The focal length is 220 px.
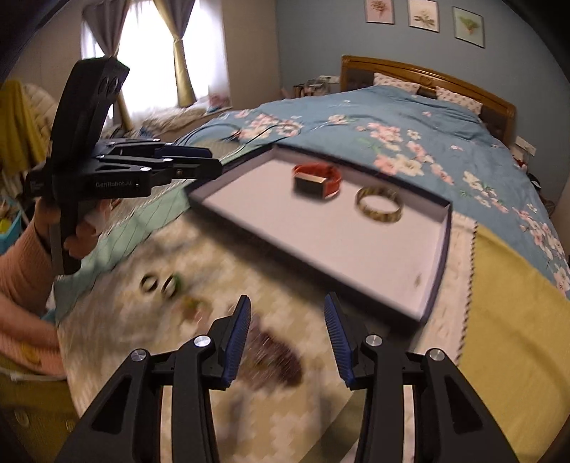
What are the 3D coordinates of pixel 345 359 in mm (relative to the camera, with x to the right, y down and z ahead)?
(23, 43, 74)

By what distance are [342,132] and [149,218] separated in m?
0.560

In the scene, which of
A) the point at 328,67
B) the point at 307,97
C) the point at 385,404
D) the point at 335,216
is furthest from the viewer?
the point at 328,67

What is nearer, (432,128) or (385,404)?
(385,404)

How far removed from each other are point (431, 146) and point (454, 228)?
0.652 meters

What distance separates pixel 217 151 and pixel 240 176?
0.145m

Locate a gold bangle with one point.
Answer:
(379, 204)

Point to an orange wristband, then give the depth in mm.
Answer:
(317, 182), 259 mm

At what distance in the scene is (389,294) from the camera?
0.174m

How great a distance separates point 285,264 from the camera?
193 mm

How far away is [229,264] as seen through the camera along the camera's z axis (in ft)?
0.682

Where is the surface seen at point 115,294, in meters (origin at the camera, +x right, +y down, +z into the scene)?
(-0.187, 0.052, 0.182)

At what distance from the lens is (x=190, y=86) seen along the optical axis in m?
1.793

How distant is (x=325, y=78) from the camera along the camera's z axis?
1942mm

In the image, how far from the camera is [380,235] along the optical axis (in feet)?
0.731

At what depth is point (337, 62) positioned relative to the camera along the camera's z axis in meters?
1.724

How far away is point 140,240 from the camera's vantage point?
237mm

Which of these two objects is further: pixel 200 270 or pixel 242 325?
pixel 200 270

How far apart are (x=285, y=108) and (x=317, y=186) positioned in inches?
42.16
